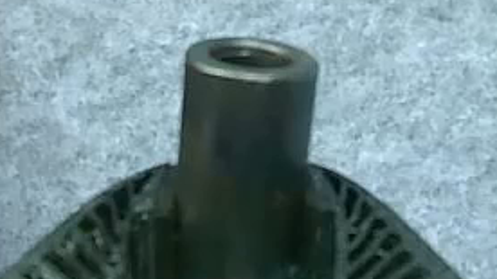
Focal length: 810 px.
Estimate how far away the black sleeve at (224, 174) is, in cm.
10.6
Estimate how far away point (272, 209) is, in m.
0.11
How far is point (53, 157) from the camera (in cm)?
17.9
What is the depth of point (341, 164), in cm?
16.6
